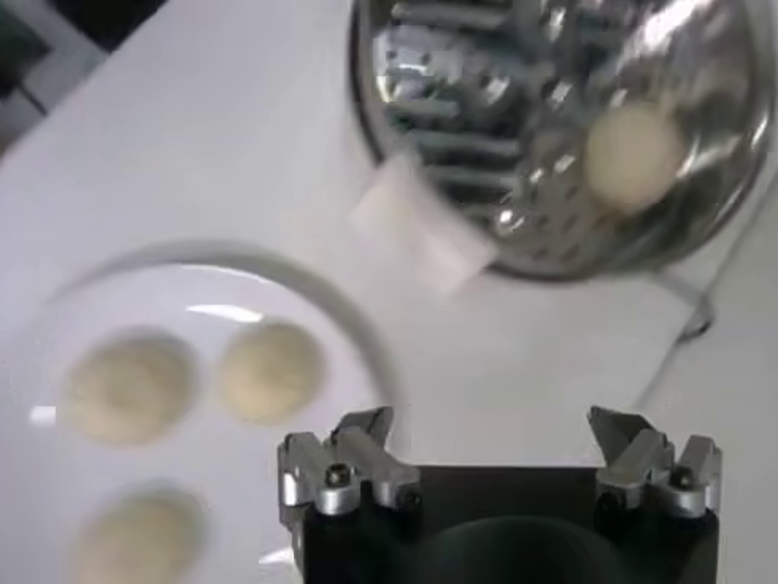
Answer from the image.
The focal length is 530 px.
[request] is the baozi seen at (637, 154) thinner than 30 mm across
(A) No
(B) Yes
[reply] A
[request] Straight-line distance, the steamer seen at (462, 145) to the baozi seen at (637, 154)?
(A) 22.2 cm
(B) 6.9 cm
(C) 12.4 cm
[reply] C
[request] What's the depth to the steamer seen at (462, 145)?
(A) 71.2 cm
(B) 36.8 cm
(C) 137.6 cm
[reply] B
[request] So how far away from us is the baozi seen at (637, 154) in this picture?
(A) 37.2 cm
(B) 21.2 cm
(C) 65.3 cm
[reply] A
